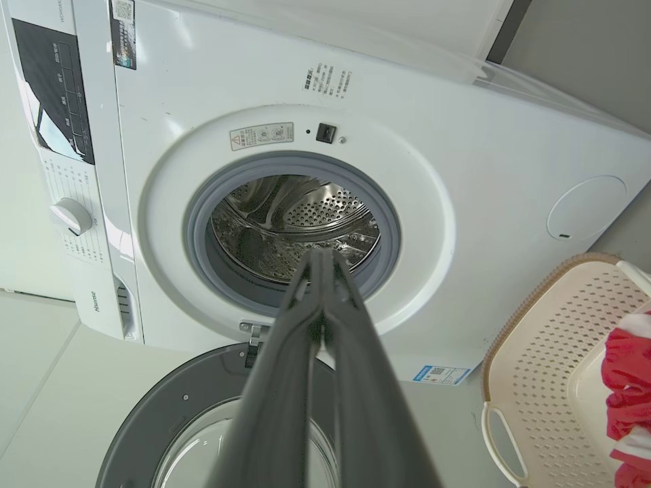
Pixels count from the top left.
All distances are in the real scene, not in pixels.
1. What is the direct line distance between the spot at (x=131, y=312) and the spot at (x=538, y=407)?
approx. 72.0cm
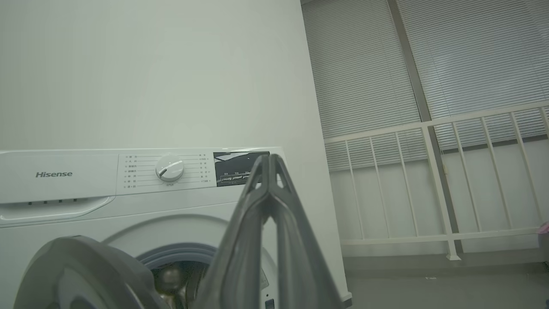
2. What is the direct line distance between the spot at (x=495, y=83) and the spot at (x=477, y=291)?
approx. 143.0cm
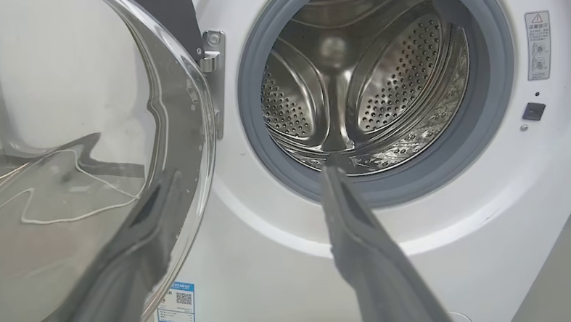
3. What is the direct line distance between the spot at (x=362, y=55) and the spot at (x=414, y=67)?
approx. 12.1cm
